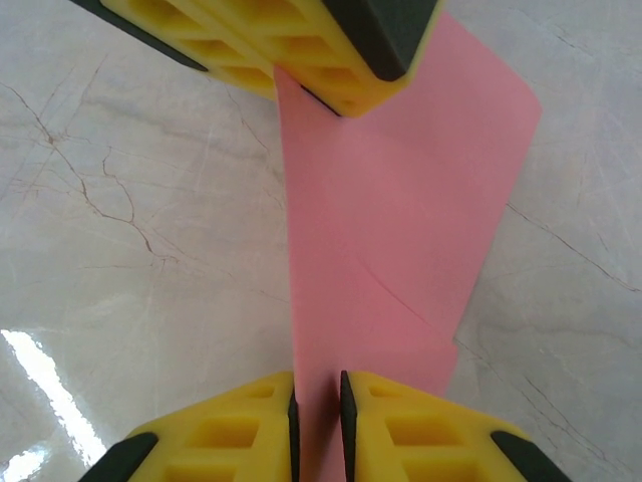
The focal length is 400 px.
Prompt: Distance of pixel (261, 196) from the lens (m)? Format: JSON
Response: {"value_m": 0.131}

Prompt: Pixel (240, 360) is how far from the camera (m)? Format: JSON
Response: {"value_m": 0.115}

Prompt: Give the depth of pixel (93, 64) relative to the camera. [m] Format: JSON
Response: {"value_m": 0.139}

Prompt: So how far away from us is pixel (244, 108) in this picture (m)? Format: JSON
Response: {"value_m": 0.139}

Prompt: Checking: how far is pixel (615, 461) from my camera right now (m)? Format: JSON
Response: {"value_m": 0.117}

